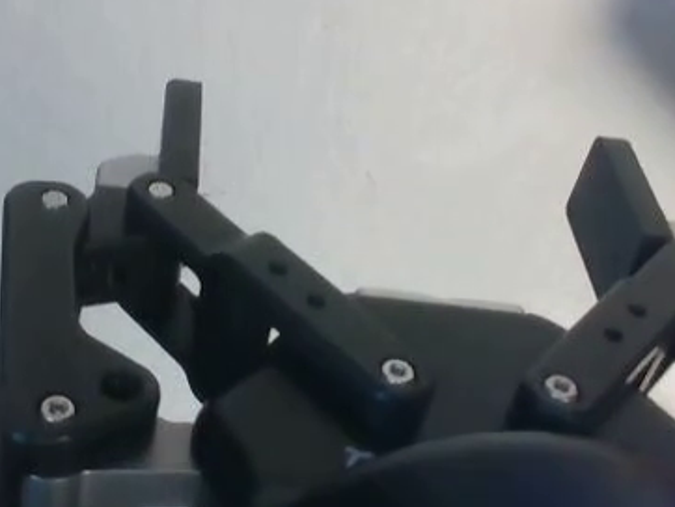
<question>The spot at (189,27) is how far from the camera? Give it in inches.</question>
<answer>19.0</answer>
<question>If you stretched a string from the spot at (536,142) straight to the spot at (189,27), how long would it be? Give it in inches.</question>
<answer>6.5</answer>
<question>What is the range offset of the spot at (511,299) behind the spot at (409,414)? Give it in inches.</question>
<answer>17.9</answer>
